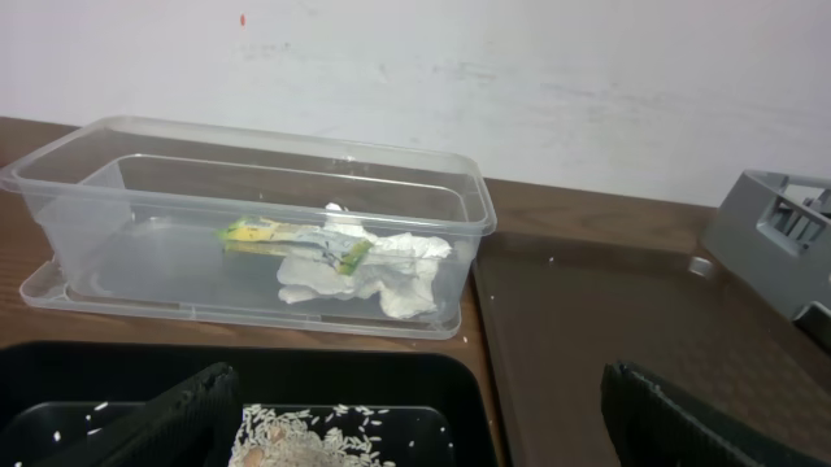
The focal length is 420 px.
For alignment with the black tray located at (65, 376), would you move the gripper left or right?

left

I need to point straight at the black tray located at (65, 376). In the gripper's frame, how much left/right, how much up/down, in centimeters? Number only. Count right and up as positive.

[-20.1, -10.5]

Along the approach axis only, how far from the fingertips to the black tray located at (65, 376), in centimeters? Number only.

10.6

